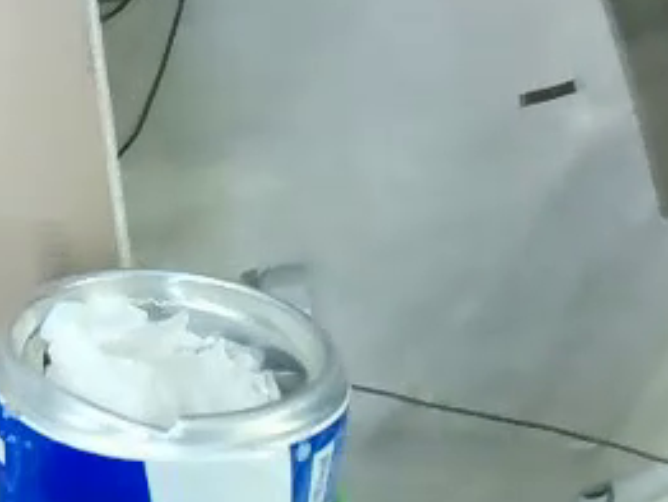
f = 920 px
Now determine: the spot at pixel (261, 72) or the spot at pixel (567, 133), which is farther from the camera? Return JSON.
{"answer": "spot at pixel (567, 133)"}
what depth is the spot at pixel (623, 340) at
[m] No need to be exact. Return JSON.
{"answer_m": 1.4}
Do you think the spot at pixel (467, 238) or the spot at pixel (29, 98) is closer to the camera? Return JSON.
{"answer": "spot at pixel (29, 98)"}
